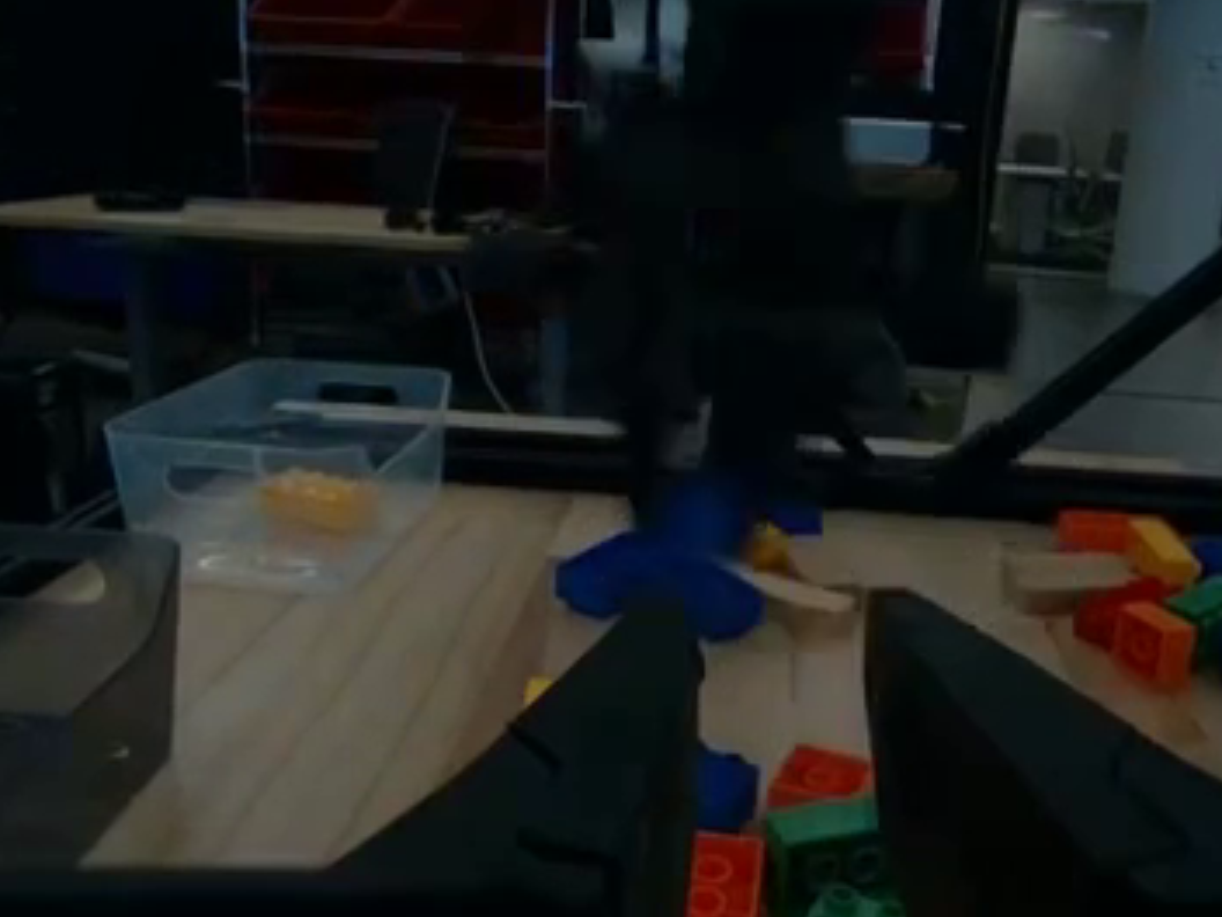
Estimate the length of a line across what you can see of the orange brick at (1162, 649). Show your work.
True span ~ 4.1 cm
Edge pixels: (1119, 620), (1188, 666)
Span in the image = sqrt((1188 - 1119)**2 + (666 - 620)**2) = 83 px
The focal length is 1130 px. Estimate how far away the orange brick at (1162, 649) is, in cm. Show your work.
Depth = focal length * true span / span in the image = 1130 * 4.1 / 83 = 55.8 cm
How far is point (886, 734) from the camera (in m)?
0.096
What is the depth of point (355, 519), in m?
0.631
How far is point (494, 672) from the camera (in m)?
0.525
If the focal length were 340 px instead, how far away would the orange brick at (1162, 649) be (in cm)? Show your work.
Depth = focal length * true span / span in the image = 340 * 4.1 / 83 = 16.8 cm
